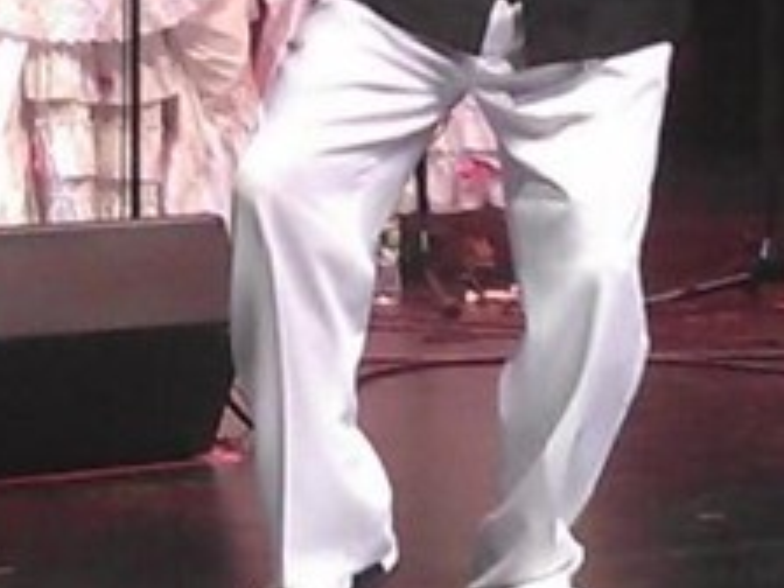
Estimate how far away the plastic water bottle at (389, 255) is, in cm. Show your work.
Edges: (391, 215), (391, 306)
True size ~ 19.0 cm
Size in the image = 306 - 215 = 91 px
Focal length ~ 3950 px
Depth = focal length * true size / size in the image = 3950 * 19.0 / 91 = 824.7 cm
